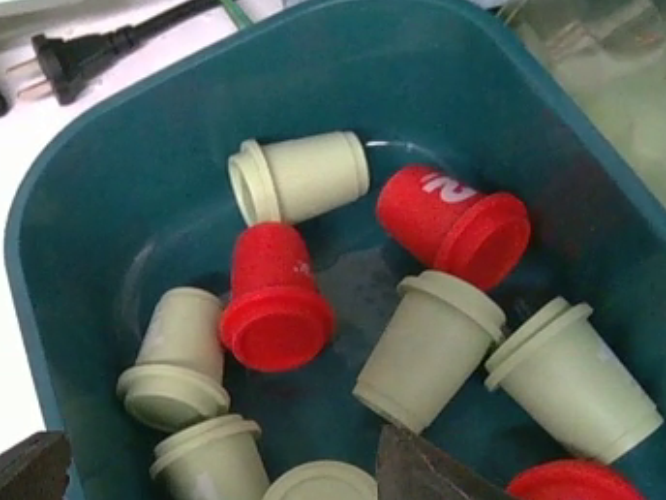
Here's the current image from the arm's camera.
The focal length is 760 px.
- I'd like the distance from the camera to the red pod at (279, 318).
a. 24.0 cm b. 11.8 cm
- a
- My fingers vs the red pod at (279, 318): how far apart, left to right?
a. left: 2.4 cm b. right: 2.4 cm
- b
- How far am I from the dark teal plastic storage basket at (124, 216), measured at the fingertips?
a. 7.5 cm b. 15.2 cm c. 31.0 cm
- b
